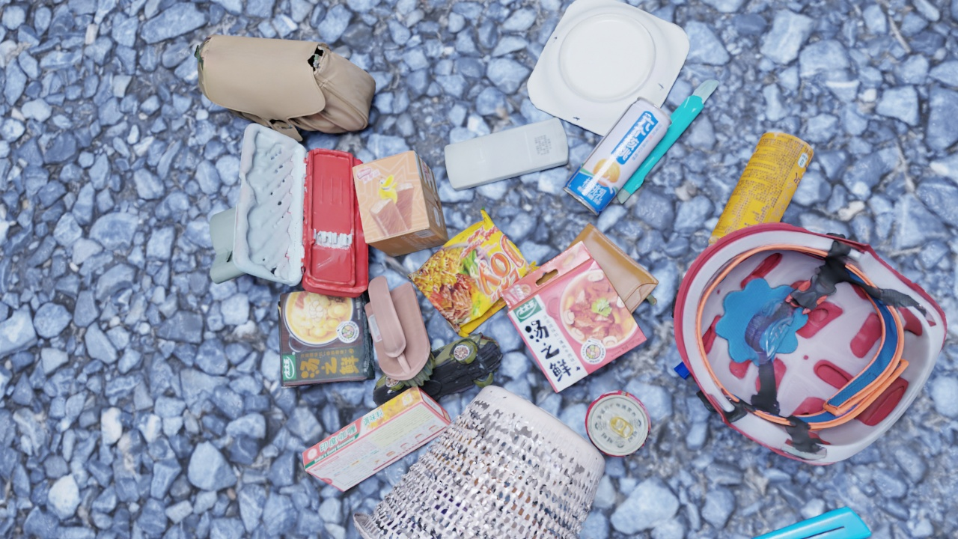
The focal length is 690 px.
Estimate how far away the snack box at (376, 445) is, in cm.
78.4
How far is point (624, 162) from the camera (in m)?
0.76
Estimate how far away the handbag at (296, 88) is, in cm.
83.9
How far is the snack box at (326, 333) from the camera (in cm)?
83.7
